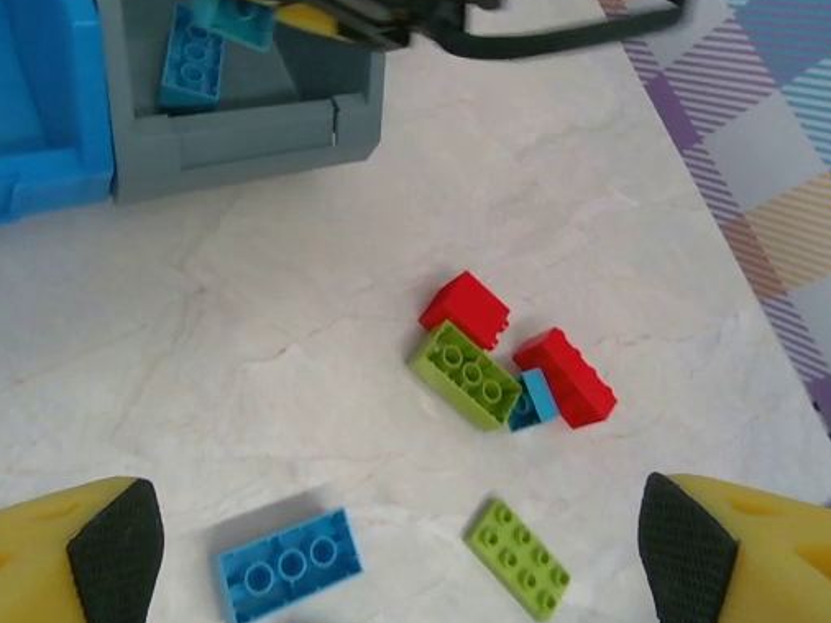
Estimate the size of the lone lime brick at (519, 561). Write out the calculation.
Physical size ≈ 6.5 cm
Edge pixels: (477, 513), (558, 604)
Apparent size = √((558 - 477)² + (604 - 513)²) = 122 px
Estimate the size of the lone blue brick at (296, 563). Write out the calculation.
Physical size ≈ 6.5 cm
Edge pixels: (220, 594), (353, 541)
Apparent size = √((353 - 220)² + (594 - 541)²) = 143 px
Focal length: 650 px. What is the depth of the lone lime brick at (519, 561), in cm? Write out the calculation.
Distance = focal length × physical size / apparent size = 650 × 6.5 / 122 = 34.6 cm
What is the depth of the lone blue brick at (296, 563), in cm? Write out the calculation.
Distance = focal length × physical size / apparent size = 650 × 6.5 / 143 = 29.5 cm
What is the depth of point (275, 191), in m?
0.392
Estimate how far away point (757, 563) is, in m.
0.065
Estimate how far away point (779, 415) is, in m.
0.529
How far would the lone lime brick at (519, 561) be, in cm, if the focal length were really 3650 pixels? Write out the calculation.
Distance = focal length × physical size / apparent size = 3650 × 6.5 / 122 = 194.5 cm
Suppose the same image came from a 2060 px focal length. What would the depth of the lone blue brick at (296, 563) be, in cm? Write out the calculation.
Distance = focal length × physical size / apparent size = 2060 × 6.5 / 143 = 93.6 cm
